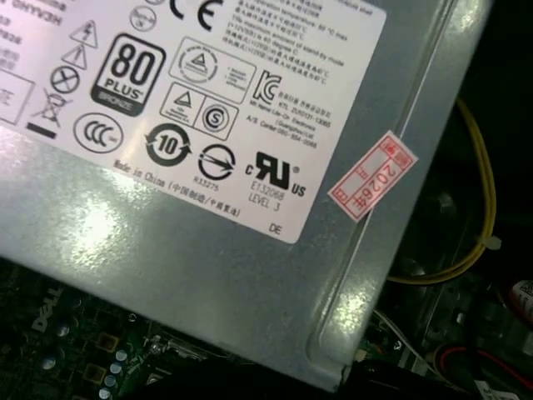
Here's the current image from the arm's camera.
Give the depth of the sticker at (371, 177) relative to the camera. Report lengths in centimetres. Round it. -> 5
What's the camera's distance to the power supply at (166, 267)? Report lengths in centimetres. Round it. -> 5
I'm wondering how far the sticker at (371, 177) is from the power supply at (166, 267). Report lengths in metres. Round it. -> 0.04
